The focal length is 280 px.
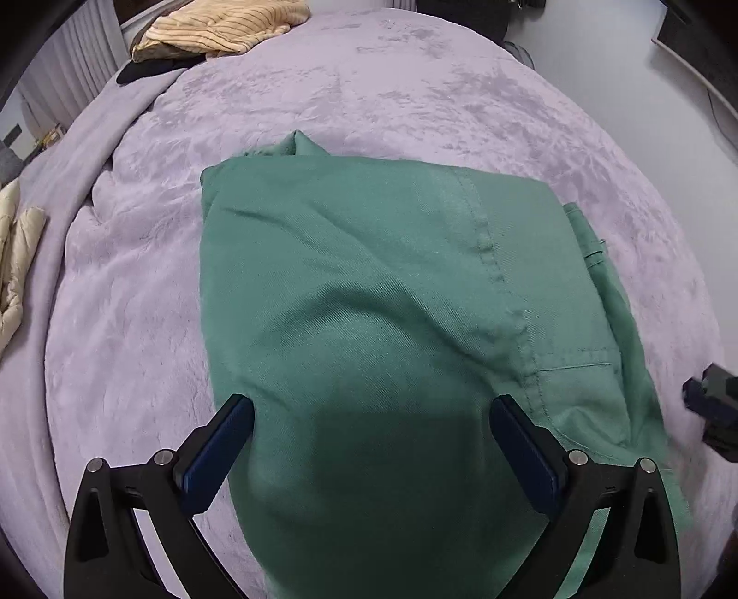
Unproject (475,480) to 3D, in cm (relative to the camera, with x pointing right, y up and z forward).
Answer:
(4.6, -7.3, 10.3)

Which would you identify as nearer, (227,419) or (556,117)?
(227,419)

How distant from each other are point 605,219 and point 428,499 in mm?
286

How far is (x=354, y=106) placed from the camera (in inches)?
10.26

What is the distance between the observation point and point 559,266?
131 millimetres

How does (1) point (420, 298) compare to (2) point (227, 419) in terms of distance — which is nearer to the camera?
(2) point (227, 419)

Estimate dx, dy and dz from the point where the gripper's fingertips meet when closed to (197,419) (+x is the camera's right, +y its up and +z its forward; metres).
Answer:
(-0.105, -0.030, 0.009)

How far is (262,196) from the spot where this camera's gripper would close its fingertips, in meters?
0.112

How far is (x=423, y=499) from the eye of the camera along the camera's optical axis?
10.1cm

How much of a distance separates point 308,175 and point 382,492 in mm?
158

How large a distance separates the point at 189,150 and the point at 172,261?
6.80 inches

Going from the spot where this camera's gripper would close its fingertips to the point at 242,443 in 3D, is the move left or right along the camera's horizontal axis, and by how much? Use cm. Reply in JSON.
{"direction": "left", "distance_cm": 5.0}

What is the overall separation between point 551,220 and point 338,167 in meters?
0.129

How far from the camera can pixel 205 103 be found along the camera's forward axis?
29.2 cm

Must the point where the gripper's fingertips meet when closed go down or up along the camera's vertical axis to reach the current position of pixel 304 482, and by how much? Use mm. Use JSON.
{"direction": "down", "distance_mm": 35}

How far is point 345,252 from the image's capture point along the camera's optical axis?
0.401 feet

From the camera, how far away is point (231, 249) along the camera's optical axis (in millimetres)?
130

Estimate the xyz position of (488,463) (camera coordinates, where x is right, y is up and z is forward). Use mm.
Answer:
(52, -66, 104)

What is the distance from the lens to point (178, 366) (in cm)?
14.8

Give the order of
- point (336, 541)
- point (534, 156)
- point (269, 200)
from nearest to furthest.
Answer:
point (336, 541) → point (269, 200) → point (534, 156)

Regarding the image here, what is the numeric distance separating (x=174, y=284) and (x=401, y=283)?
0.505 feet

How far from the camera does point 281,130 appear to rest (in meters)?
0.238

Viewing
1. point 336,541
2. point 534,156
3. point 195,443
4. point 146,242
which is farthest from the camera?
point 534,156

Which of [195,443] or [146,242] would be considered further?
[146,242]

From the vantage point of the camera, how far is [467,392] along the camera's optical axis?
0.370ft

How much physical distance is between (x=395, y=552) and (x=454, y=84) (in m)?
0.486

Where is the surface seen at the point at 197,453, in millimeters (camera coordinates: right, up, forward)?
(-53, -43, 67)
